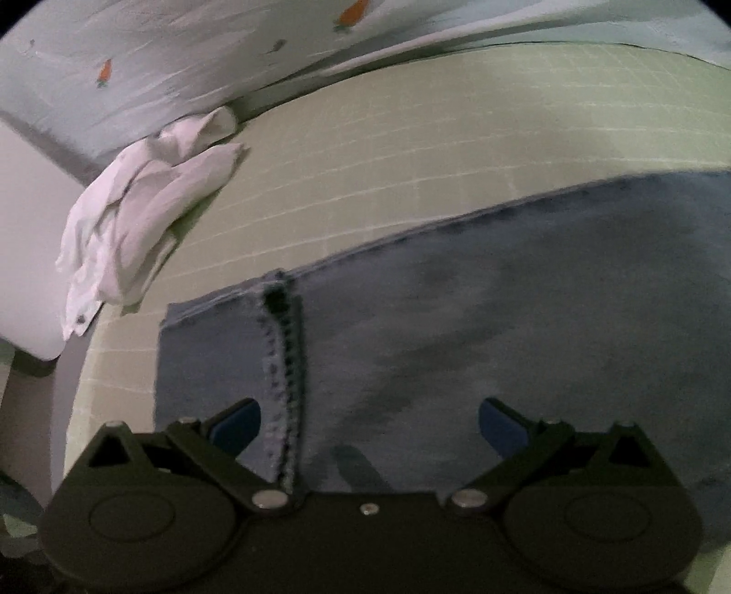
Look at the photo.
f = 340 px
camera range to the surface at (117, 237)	41.6 cm.
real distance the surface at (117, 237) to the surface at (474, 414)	54.8 cm.
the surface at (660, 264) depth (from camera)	15.0 cm.
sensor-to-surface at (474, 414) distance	16.1 cm.
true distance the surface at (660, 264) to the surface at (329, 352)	21.4 cm.
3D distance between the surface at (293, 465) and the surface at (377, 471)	4.9 cm.
